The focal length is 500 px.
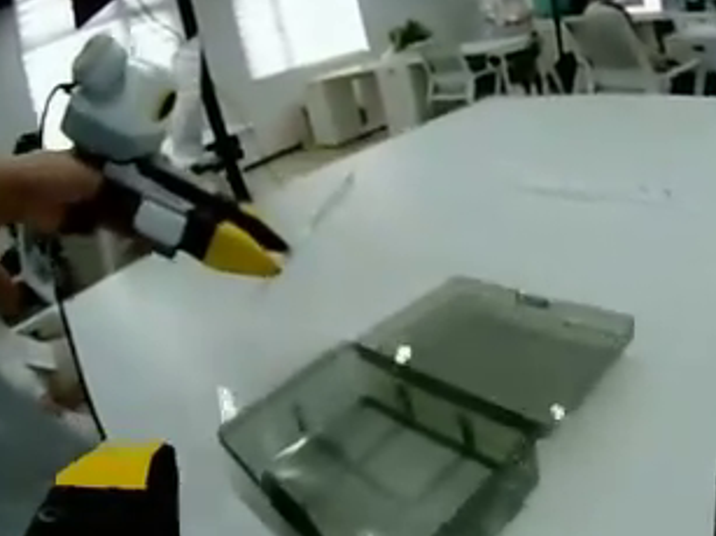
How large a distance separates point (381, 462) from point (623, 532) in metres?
0.15

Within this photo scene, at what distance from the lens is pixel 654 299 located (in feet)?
1.13

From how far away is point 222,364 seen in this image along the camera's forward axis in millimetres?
457

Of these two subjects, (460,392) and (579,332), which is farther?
(579,332)

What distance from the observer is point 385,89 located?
3.99m

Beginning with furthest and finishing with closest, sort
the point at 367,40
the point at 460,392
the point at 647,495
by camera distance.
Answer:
1. the point at 367,40
2. the point at 460,392
3. the point at 647,495

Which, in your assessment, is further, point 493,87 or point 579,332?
point 493,87

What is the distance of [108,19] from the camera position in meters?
3.95

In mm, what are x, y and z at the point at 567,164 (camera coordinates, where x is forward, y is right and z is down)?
(670, 307, -153)

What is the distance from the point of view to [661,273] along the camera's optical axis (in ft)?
1.21

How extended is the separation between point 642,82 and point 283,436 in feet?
7.00

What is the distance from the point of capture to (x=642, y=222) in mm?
456

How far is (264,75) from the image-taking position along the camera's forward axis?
4.81 metres

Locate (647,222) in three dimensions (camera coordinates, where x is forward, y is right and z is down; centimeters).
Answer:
(45.4, 30.1, -4.5)

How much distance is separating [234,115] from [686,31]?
4081 mm

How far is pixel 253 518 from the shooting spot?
0.28 metres

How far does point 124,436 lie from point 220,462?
12.3 centimetres

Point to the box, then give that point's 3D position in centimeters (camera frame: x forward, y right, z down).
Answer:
(404,446), at (30.3, 2.7, 11.5)
